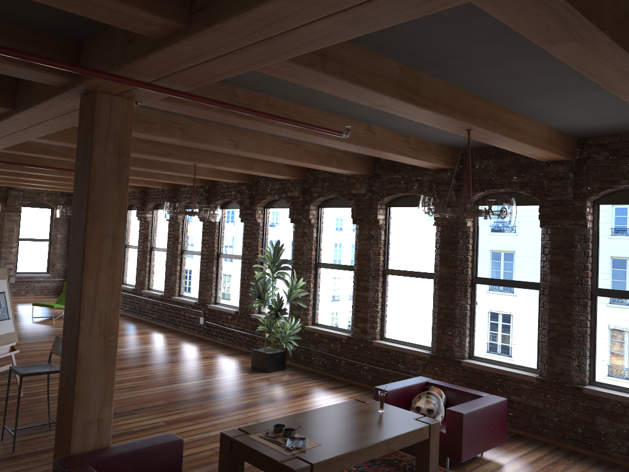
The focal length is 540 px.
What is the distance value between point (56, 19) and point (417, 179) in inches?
206

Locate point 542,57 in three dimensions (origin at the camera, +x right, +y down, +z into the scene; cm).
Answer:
(150, -101, 359)

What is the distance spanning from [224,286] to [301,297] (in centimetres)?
250

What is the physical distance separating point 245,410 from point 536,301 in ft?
12.3

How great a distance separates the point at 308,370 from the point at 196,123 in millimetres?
4688

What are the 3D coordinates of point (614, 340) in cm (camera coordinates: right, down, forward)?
(321, 138, 581)

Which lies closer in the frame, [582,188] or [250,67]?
[250,67]

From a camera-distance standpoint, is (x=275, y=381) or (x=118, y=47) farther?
(x=275, y=381)

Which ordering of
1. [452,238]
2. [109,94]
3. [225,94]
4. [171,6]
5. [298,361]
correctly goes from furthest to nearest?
[298,361]
[452,238]
[225,94]
[109,94]
[171,6]

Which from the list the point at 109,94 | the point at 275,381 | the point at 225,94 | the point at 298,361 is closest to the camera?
the point at 109,94

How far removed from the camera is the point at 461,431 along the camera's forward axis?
4995 mm

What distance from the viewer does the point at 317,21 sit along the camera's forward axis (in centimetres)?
242

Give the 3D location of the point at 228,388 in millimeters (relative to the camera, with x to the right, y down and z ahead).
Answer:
(-1194, 2469, 7581)

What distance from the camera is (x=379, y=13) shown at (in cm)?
230

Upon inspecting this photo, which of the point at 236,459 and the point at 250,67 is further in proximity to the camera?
the point at 236,459

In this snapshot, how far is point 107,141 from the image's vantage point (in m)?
3.88

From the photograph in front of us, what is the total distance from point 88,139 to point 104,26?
0.82 metres

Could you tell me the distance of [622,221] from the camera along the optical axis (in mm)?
5866

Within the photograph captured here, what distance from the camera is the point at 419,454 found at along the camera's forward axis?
4853 mm

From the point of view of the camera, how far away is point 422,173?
7.51 meters

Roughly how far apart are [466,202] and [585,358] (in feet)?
9.62

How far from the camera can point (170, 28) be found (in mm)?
2700

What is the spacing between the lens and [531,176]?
20.9 feet
